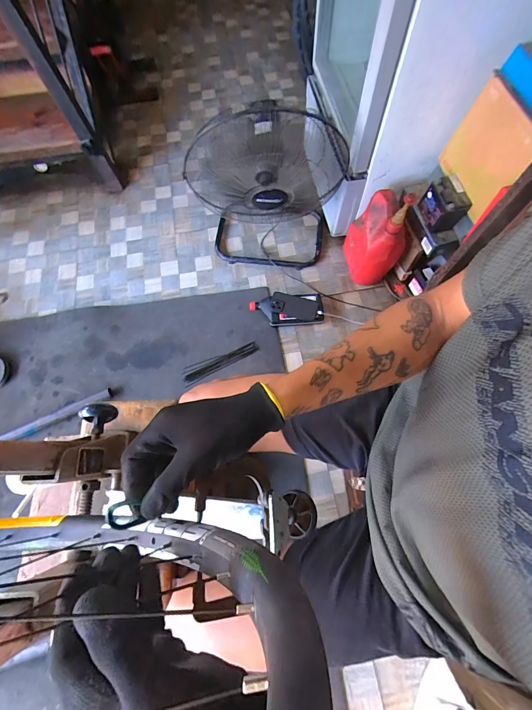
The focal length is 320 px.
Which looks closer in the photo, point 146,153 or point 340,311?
point 340,311

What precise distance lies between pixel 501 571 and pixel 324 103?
1327 mm

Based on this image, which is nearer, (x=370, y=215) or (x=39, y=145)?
(x=370, y=215)

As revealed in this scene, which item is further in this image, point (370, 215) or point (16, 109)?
point (16, 109)

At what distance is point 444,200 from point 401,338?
742mm

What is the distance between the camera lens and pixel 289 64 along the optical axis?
1477 millimetres

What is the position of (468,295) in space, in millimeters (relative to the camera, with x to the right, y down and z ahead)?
(203, -60, 312)

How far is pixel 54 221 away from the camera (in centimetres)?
135.1

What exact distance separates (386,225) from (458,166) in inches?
8.95

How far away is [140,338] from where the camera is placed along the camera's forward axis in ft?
3.755

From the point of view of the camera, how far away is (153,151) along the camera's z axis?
1.334 meters

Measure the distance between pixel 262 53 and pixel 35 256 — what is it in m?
1.366

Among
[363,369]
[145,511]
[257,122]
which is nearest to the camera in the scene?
[145,511]

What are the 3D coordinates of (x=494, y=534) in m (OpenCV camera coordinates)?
(0.181, 0.142, 0.253)

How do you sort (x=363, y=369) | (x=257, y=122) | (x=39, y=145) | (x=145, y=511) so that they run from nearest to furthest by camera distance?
(x=145, y=511) < (x=363, y=369) < (x=257, y=122) < (x=39, y=145)

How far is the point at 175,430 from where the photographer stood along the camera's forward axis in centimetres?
29.1

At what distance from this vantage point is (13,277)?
1.233m

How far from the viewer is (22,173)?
4.455 feet

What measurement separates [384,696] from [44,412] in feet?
4.191

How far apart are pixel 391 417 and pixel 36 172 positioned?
5.623 feet

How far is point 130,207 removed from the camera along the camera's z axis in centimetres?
132.3

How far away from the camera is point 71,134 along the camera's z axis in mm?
1205

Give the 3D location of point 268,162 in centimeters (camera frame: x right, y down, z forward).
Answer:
(0.8, -54.3, 87.8)
